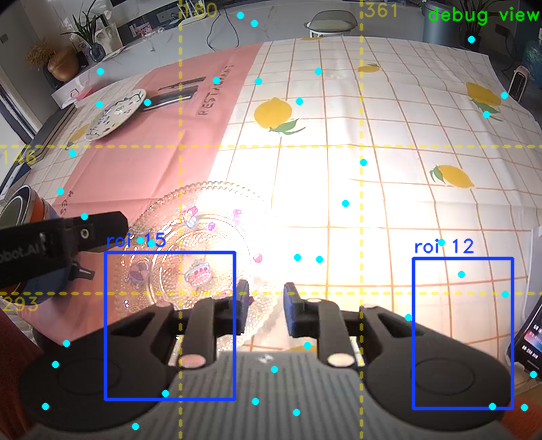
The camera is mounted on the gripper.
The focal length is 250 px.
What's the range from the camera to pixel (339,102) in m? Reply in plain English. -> It's 0.282 metres away.
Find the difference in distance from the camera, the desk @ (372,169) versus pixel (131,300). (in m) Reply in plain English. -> It's 0.050 metres farther away.
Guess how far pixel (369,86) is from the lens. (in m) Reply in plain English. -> That's 0.293 metres.
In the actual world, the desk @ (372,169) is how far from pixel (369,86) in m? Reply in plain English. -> 0.161 metres or so.
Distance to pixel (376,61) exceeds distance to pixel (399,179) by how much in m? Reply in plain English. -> Roughly 0.121 metres.
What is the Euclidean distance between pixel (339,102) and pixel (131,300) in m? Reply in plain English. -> approx 0.310 metres
